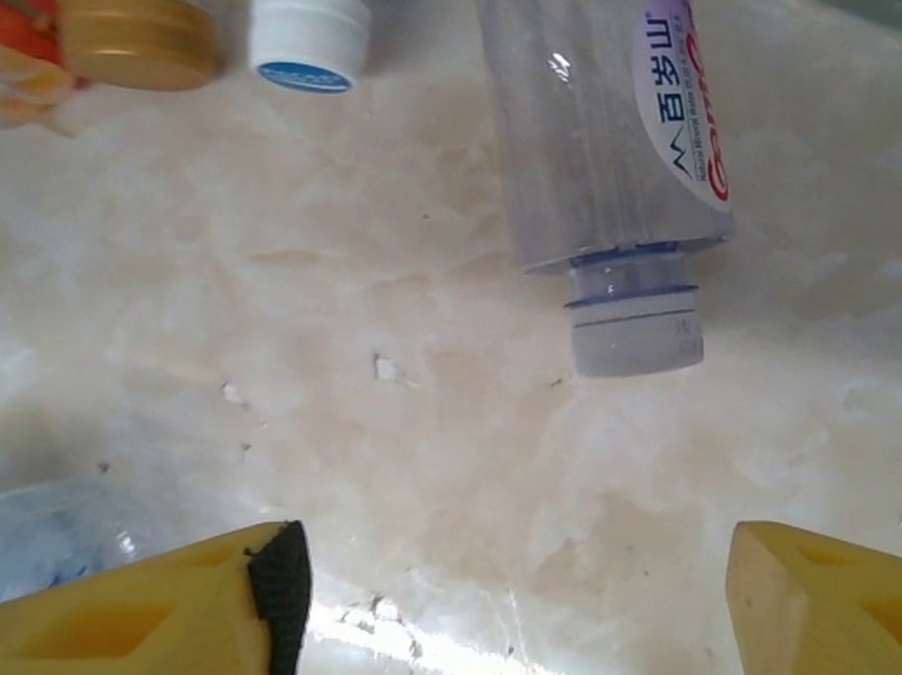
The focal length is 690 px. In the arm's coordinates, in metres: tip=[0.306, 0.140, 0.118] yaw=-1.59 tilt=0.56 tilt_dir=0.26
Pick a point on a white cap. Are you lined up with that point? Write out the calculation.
White cap: at (310, 28)
Spot straight below the gripper: (579, 451)
Error right in the picture ≈ -0.061 m
Error up in the picture ≈ 0.110 m
Picture right, in the arm's axes = (cos(yaw), sin(yaw)) = (cos(-1.59), sin(-1.59)) = (-0.019, -1.000)
Picture up, in the arm's axes = (-sin(yaw), cos(yaw)) = (1.000, -0.019)
Move = error right × picture right + error up × picture up = -0.061 × (-0.019, -1.000) + 0.110 × (1.000, -0.019) = (0.111, 0.059) m
Target = tip + move = (0.306, 0.140) + (0.111, 0.059) = (0.417, 0.199) m
Distance to move = √(0.111² + 0.059²) = 0.126 m
Lined up (within 0.02 m)? 0.126 ≥ 0.02, so no
